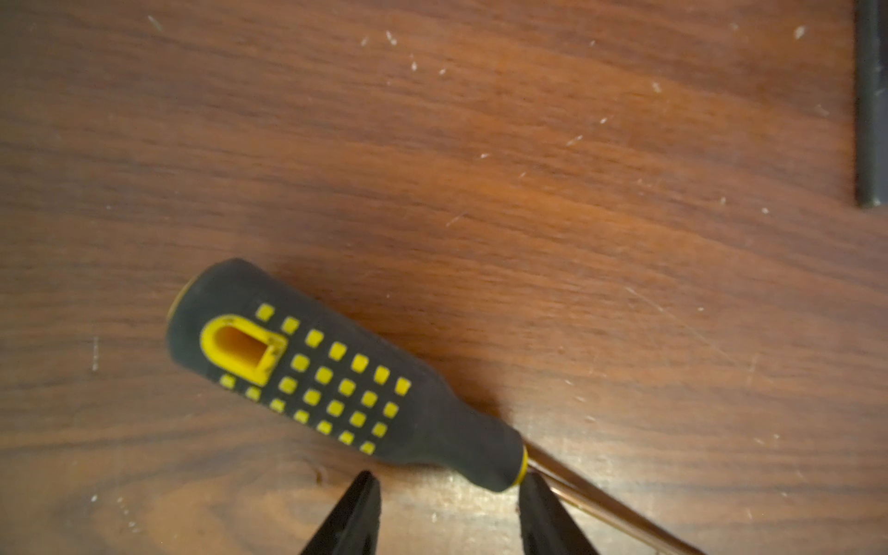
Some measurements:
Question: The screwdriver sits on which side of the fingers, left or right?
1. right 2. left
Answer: 2

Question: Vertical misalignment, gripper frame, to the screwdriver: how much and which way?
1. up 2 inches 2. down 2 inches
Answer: 1

